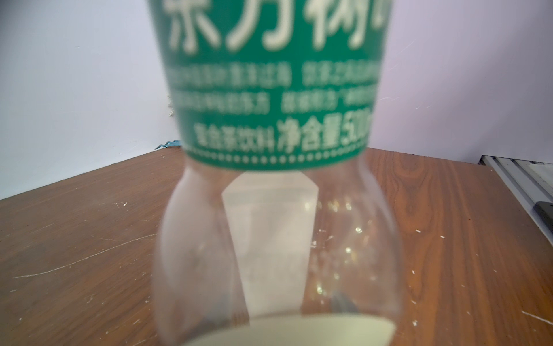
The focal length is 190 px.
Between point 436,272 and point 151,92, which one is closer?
point 436,272

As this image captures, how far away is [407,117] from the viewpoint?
0.46m

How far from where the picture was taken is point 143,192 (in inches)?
12.30

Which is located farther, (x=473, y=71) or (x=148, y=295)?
(x=473, y=71)

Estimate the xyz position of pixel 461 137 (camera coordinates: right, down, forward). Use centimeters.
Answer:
(41.3, -10.4, 43.4)

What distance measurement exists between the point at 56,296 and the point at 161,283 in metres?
0.12

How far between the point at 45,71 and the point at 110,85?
3.72 inches

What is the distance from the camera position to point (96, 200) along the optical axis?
0.30 m

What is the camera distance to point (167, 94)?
53.4cm

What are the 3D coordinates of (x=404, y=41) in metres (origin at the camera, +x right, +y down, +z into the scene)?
(0.271, -0.289, 0.410)

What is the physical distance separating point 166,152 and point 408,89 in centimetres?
58.2

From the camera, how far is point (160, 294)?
5.27 inches

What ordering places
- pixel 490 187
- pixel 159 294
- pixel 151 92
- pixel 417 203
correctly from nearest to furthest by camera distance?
pixel 159 294, pixel 417 203, pixel 490 187, pixel 151 92

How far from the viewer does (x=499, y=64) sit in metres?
0.36

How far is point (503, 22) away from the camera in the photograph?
1.122 ft

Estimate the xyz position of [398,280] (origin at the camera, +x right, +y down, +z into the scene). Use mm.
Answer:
(84, 60, 134)

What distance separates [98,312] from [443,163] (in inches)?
21.63

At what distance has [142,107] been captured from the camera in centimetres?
49.4

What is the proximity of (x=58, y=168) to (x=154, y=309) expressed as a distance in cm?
42.4

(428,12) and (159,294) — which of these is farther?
(428,12)

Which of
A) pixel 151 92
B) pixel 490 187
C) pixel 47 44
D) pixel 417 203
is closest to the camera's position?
pixel 417 203

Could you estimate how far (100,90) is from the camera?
42.0 centimetres

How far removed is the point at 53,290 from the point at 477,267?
397 mm
